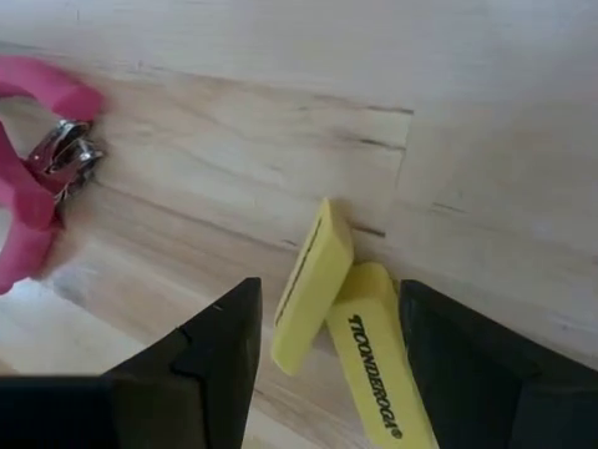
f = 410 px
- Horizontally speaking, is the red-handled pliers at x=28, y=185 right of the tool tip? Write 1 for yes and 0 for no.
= 0
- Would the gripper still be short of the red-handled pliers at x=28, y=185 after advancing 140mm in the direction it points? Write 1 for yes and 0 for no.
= 0
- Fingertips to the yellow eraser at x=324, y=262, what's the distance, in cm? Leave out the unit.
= 1.4
